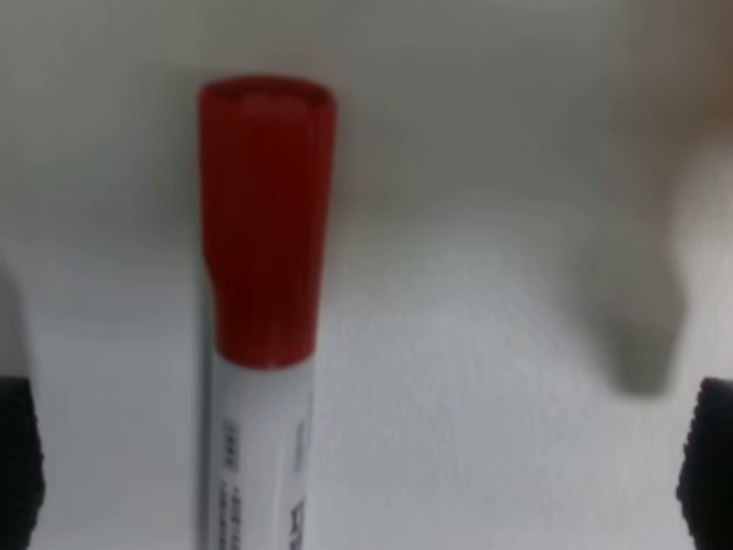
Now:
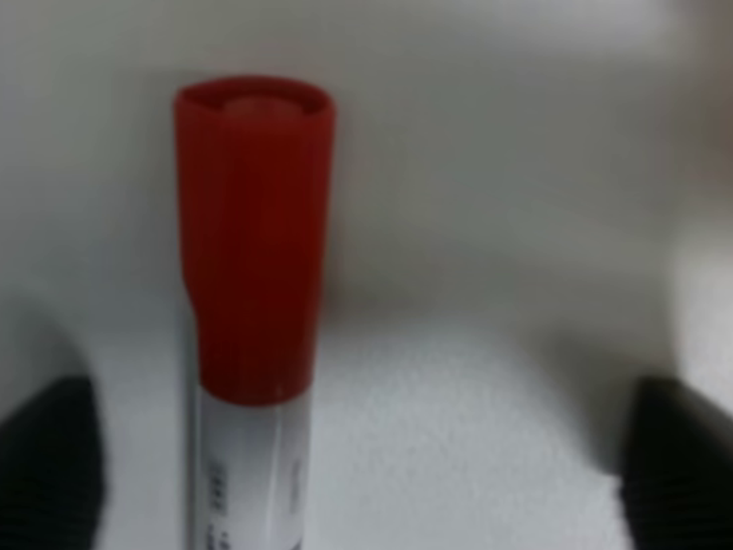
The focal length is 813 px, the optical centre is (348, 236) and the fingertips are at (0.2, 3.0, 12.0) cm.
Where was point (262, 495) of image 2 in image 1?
[270, 453]
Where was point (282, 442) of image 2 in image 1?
[288, 403]
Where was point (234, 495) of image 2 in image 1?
[245, 453]
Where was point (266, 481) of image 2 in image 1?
[274, 439]
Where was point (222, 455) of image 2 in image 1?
[236, 415]
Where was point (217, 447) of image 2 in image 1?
[231, 408]
